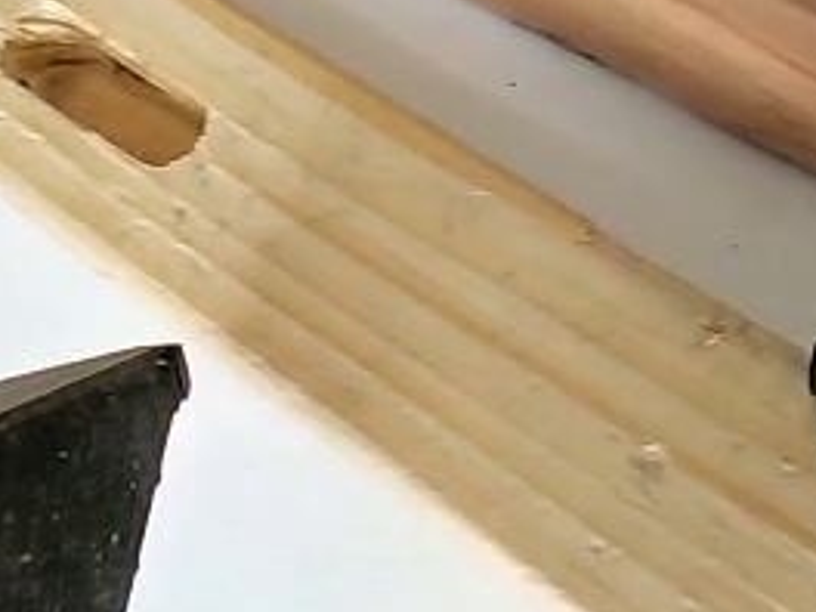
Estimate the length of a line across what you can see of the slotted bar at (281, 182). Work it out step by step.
True size: about 3.4 cm
Edges: (186, 307), (357, 84)
Apparent size = sqrt((357 - 186)^2 + (307 - 84)^2) = 281 px
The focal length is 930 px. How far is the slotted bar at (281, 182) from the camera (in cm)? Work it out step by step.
Distance = focal length * true size / apparent size = 930 * 3.4 / 281 = 11.3 cm
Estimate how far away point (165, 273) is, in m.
0.109
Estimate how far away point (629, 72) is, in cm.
13.4
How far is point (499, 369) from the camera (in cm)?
10.2
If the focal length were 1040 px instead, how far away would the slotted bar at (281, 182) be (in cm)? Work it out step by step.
Distance = focal length * true size / apparent size = 1040 * 3.4 / 281 = 12.6 cm
